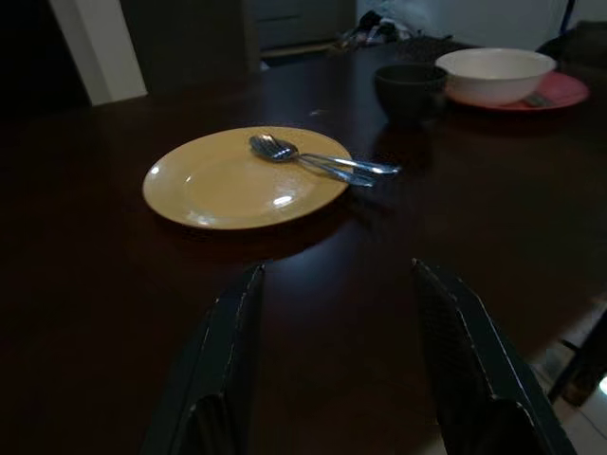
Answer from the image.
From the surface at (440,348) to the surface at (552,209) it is 314 millimetres.
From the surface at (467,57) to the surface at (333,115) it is 241 millimetres.
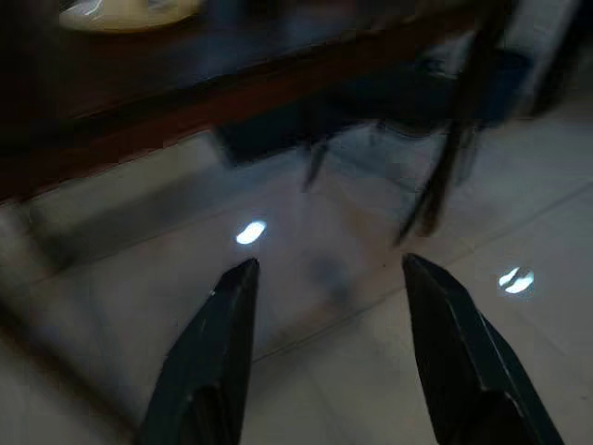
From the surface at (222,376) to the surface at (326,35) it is 506 millimetres.
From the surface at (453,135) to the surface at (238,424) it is 969 millimetres.
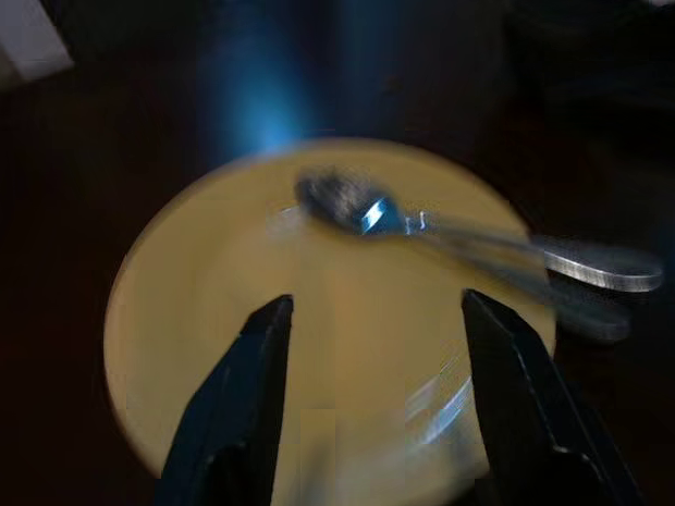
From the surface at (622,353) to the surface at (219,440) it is 187 millimetres.
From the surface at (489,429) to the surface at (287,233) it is 170 millimetres.
